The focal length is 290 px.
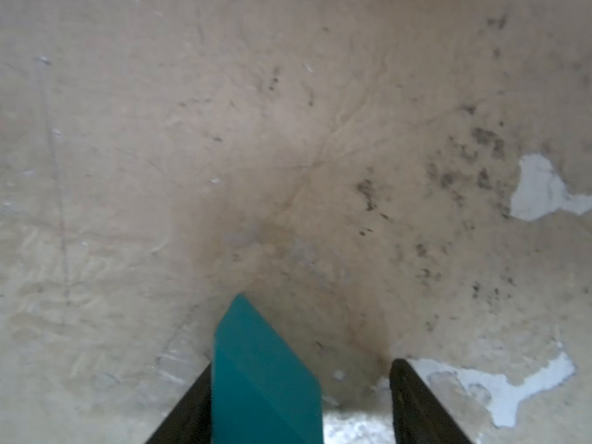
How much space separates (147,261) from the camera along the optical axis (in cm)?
9.9

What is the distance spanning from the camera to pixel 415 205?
9.6 cm

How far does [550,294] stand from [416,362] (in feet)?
0.168

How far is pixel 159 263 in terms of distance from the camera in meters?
0.099

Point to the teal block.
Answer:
(265, 385)

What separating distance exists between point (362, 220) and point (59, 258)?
10.0cm

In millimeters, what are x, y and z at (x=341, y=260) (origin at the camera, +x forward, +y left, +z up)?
(98, -15, -12)

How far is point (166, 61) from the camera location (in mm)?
92

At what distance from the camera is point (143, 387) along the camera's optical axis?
0.104m

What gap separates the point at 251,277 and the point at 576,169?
0.114m

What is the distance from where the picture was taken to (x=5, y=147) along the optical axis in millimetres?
96

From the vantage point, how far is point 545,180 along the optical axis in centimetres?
9.5

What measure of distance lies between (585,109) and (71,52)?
16.6 centimetres

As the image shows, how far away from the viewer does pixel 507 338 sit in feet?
0.330

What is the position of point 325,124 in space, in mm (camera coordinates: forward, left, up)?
(94, -10, 30)
